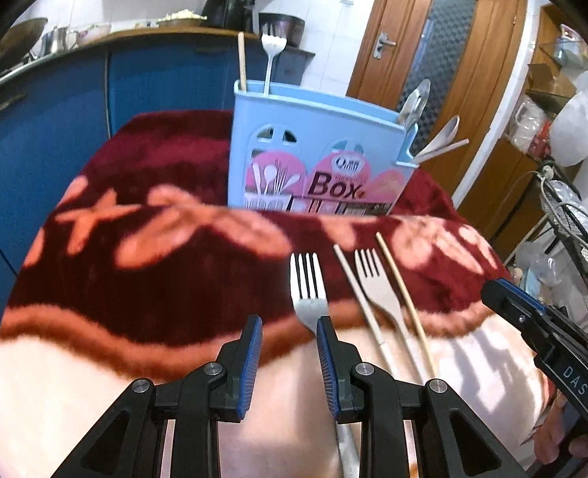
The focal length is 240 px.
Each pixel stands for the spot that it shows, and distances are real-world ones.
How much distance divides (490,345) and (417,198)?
24.3cm

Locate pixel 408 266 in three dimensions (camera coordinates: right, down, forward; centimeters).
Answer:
(10.6, 2.4, 20.7)

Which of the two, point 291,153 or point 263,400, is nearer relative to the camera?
point 263,400

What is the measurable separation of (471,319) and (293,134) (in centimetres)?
22.6

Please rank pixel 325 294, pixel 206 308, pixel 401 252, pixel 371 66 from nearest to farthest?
pixel 206 308
pixel 325 294
pixel 401 252
pixel 371 66

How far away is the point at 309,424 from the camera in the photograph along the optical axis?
0.10 metres

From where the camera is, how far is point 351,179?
21.5 centimetres

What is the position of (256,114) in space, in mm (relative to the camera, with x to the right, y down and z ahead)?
(-27, -92, 162)

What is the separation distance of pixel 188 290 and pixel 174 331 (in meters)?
0.03

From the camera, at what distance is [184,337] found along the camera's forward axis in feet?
0.40

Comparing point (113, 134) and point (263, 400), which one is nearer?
point (263, 400)

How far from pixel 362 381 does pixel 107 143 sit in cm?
42.0

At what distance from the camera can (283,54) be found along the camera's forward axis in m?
0.95

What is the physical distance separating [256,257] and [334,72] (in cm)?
148.1

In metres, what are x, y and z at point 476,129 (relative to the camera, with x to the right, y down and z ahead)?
(1.066, -0.671, 1.032)

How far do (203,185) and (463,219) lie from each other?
1.274 feet

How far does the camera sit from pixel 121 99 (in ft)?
1.33

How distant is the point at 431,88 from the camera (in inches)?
40.88

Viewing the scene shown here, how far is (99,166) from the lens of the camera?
0.23 metres

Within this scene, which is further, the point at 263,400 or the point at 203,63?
the point at 203,63

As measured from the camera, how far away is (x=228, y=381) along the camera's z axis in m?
0.07

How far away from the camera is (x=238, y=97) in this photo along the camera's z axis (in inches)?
5.99

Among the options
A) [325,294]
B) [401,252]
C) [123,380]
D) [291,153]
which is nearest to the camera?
[123,380]
